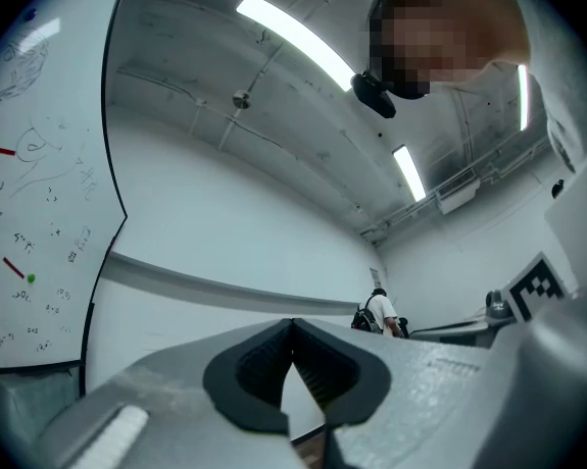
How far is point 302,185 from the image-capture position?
227.0 centimetres

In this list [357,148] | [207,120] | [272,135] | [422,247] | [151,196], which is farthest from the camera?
[422,247]

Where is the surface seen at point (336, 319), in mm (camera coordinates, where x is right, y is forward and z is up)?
(558, 1785, -1091)

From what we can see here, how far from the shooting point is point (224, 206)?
4.376 ft

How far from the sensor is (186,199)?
1.10 meters

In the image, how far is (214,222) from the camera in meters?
1.19

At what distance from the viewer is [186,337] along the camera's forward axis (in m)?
0.77

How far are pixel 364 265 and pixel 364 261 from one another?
105 mm

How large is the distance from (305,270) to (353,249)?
1.46 meters

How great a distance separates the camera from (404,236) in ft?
10.56

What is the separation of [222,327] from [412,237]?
3.95m

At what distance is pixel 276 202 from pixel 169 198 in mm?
1165

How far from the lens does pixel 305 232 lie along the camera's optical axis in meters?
1.96

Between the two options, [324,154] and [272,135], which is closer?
[272,135]

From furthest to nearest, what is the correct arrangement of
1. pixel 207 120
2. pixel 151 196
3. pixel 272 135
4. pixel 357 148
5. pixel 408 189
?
pixel 408 189 → pixel 357 148 → pixel 272 135 → pixel 207 120 → pixel 151 196

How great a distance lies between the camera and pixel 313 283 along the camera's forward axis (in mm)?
1604

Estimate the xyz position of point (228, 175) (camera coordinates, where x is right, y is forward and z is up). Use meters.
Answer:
(-0.717, 1.560, 0.657)

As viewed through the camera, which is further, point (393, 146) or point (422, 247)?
point (422, 247)

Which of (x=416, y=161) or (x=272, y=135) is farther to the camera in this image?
(x=416, y=161)

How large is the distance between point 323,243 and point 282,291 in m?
1.04

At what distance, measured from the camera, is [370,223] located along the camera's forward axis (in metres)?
3.05

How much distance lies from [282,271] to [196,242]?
78.6 centimetres

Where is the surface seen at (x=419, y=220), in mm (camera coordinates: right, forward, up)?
(2939, 3053, 340)
